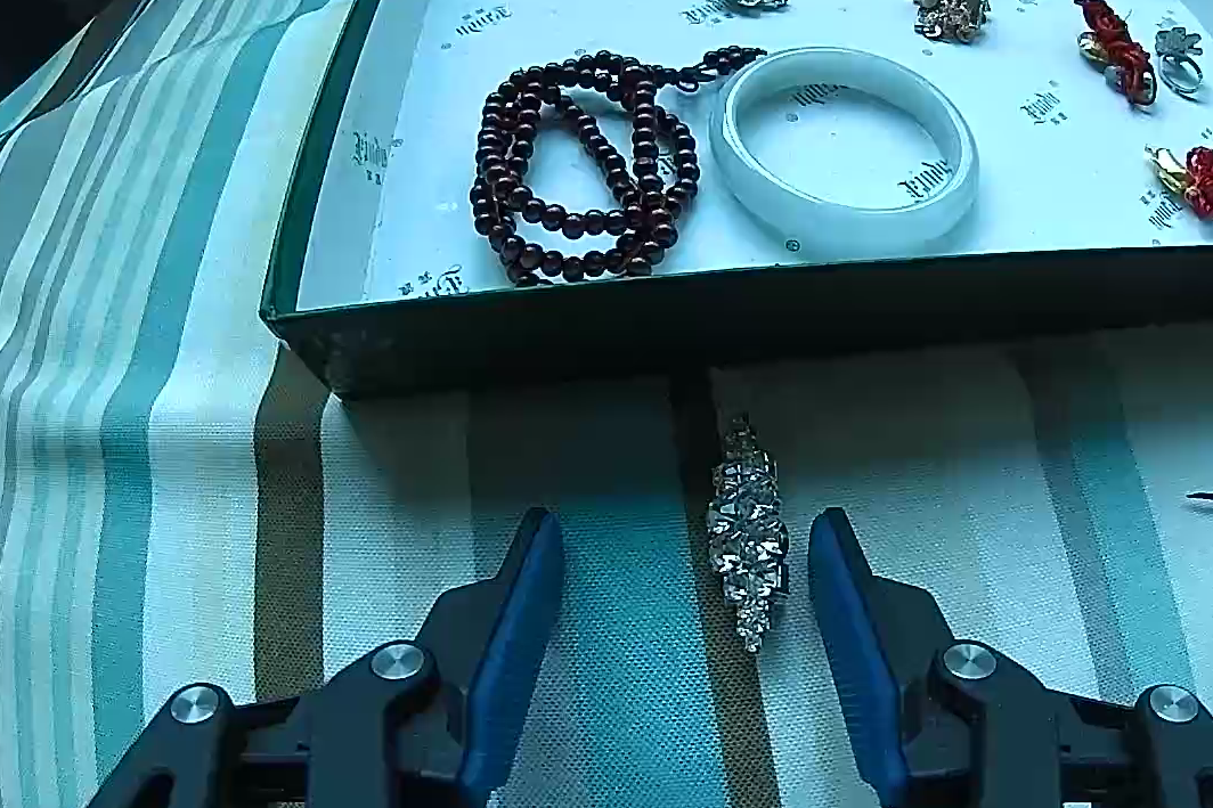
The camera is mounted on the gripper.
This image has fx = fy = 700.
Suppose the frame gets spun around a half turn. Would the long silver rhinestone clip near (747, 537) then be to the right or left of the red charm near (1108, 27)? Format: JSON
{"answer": "right"}
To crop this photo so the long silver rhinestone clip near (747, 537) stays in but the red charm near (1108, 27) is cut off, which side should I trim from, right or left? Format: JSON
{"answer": "right"}
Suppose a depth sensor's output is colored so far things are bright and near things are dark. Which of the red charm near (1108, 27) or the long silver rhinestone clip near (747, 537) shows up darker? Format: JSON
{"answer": "the long silver rhinestone clip"}
